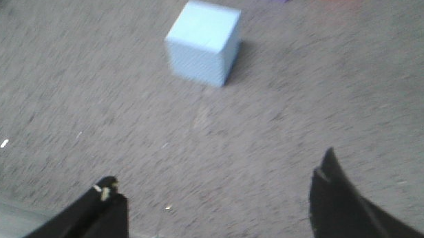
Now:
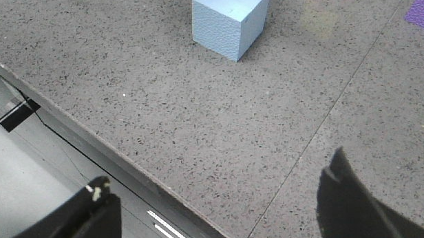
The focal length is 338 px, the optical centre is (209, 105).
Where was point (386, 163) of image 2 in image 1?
[259, 121]
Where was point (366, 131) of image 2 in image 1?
[237, 99]
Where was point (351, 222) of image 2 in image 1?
on the gripper
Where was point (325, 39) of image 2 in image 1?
hidden
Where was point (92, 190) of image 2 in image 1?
on the gripper
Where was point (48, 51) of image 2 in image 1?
out of view
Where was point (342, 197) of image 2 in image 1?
on the gripper
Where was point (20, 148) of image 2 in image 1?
out of view
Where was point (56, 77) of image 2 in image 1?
out of view
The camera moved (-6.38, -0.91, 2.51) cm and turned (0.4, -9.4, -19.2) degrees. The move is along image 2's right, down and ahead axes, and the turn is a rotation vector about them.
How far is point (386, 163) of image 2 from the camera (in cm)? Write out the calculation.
In image 1: (259, 121)
Lens distortion: small
With the camera's turn undone = (259, 121) rotated by (-0.4, 9.4, 19.2) degrees = (308, 150)
Disparity in x = 308 - 386 = -78 px
Pixels from centre = 308 - 209 = 99 px
Depth = (focal length * move right - pixels from centre * move ahead) / disparity = (338 * (-6.38) - 99 * 2.51) / (-78) = (-2156.44 - 248.49) / (-78) = -2404.93 / (-78) = 30.8 cm
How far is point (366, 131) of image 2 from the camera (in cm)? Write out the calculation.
In image 1: (237, 99)
Lens distortion: small
With the camera's turn undone = (237, 99) rotated by (-0.4, 9.4, 19.2) degrees = (293, 120)
Disparity in x = 293 - 366 = -73 px
Pixels from centre = 293 - 209 = 84 px
Depth = (focal length * move right - pixels from centre * move ahead) / disparity = (338 * (-6.38) - 84 * 2.51) / (-73) = (-2156.44 - 210.84) / (-73) = -2367.28 / (-73) = 32.4 cm
